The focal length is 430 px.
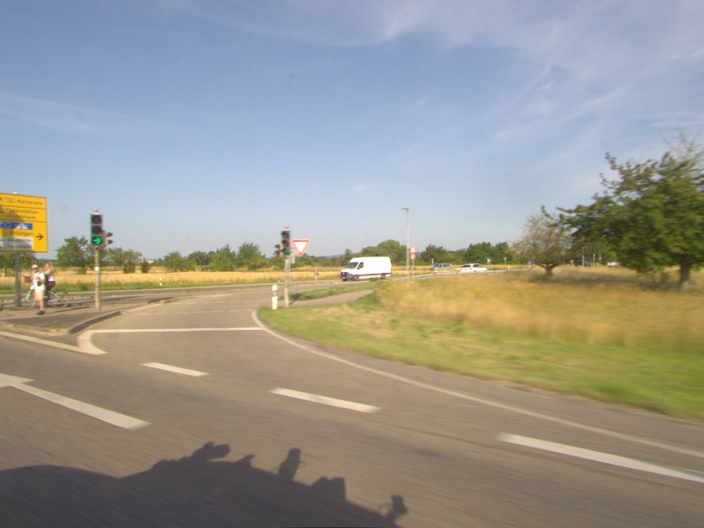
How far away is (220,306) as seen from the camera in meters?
20.4

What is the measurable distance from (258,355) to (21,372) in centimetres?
388

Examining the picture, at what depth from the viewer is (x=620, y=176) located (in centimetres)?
2167

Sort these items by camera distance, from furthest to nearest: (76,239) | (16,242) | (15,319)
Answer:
(76,239) > (16,242) > (15,319)

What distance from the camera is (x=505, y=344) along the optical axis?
10.8 meters

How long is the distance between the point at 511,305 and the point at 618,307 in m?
3.33

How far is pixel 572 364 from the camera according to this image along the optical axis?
28.4 feet

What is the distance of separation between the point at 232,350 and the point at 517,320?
26.8 ft

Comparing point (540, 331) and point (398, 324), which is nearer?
point (540, 331)

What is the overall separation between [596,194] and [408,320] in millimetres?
18958

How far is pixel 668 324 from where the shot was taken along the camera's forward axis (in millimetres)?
10826

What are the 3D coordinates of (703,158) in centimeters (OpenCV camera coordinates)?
(1695, -489, 2190)

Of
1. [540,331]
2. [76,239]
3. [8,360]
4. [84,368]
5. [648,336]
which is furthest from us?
[76,239]

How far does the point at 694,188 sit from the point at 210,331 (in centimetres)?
2537

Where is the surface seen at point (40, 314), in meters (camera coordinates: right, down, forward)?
(-10.96, 1.72, 14.61)

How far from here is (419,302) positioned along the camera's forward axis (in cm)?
1761

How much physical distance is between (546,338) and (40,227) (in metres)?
19.2

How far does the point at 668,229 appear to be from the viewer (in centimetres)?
2031

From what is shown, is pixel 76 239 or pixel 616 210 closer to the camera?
pixel 616 210

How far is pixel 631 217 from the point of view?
826 inches

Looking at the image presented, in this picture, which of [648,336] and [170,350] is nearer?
[170,350]

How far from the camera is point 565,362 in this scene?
8663mm

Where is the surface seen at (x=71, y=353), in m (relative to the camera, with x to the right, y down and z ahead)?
(-5.45, 1.68, 8.10)
